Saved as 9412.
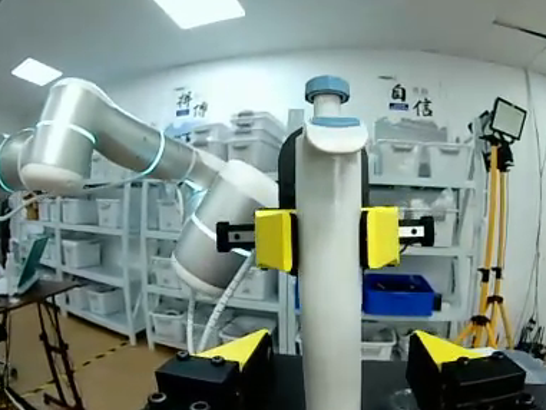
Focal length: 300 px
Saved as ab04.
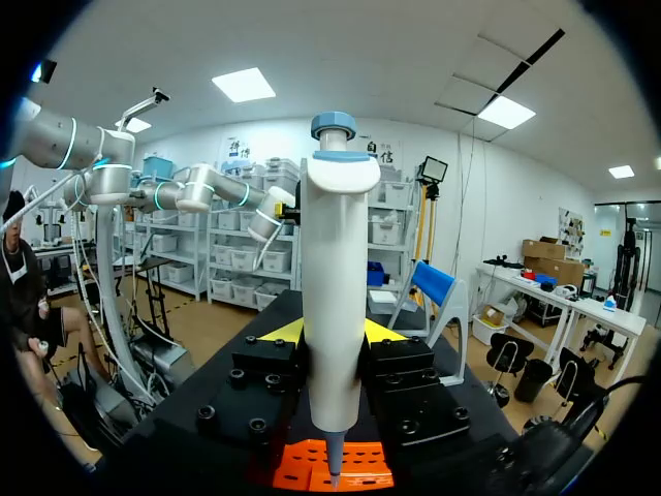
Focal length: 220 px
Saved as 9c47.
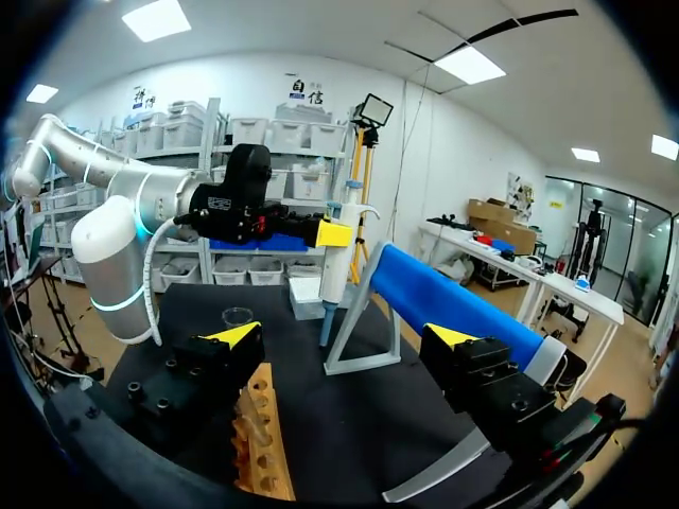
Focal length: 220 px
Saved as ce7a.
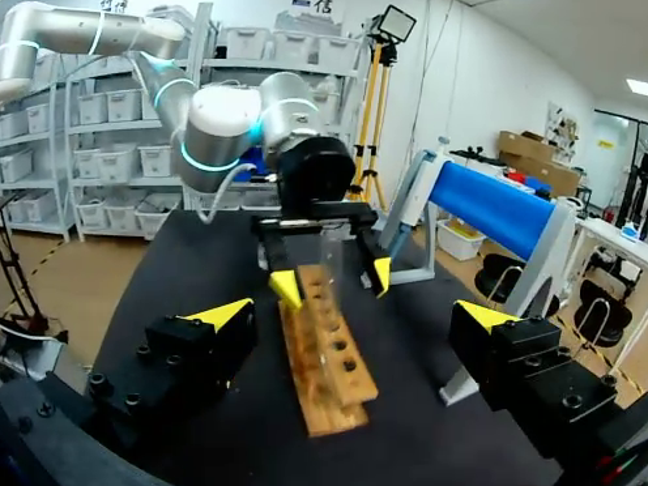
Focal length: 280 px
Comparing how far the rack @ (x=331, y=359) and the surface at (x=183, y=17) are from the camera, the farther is the surface at (x=183, y=17).
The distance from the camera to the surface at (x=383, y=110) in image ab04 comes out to 2.36 meters.
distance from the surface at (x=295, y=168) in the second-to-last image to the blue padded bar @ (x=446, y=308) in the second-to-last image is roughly 1.65 meters
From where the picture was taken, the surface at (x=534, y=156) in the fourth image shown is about 2.58 meters away.
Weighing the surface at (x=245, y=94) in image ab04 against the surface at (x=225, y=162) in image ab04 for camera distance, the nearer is the surface at (x=245, y=94) in image ab04.
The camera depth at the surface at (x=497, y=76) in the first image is 1.97 meters.
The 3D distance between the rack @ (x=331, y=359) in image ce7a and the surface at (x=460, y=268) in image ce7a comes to 2.12 meters.
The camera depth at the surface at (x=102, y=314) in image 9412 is 2.42 meters.
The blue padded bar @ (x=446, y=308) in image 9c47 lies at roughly 0.20 meters from the camera.
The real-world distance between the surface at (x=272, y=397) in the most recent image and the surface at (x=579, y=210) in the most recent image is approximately 1.96 meters.
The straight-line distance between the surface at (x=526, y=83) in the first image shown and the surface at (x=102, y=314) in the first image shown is 4.50 meters.
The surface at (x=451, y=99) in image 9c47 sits 2.42 meters from the camera.
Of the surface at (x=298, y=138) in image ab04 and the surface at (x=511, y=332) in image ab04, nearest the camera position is the surface at (x=511, y=332) in image ab04.
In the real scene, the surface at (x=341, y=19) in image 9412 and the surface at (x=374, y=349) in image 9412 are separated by 2.38 meters, point to point.
